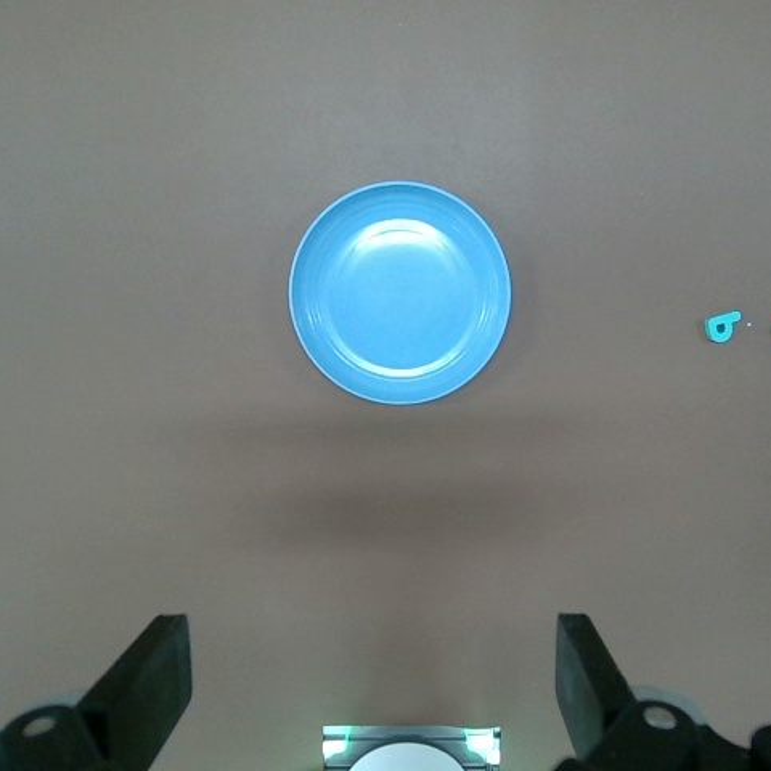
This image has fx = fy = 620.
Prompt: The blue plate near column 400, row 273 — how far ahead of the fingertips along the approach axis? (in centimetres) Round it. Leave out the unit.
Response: 42

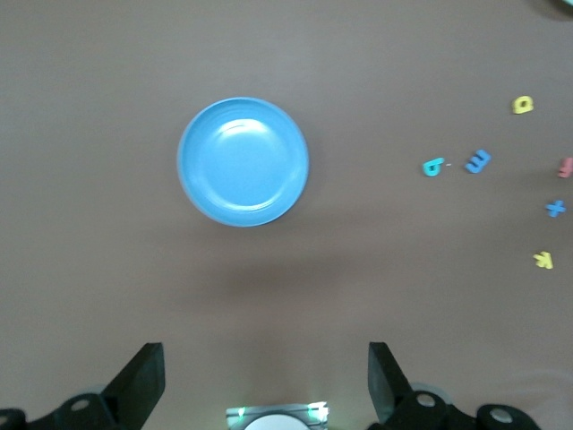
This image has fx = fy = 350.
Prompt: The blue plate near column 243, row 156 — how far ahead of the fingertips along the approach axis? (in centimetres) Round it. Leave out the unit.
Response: 40

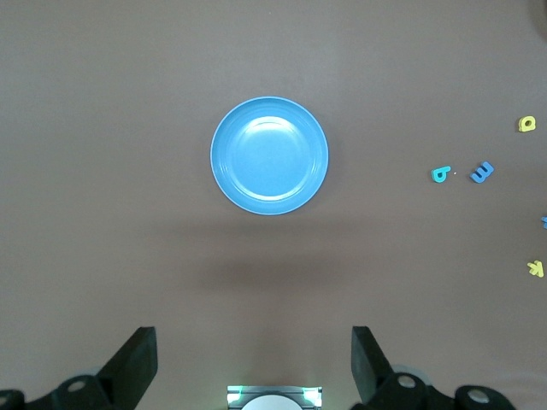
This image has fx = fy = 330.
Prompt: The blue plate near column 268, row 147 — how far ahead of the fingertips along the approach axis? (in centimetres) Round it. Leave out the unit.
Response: 42

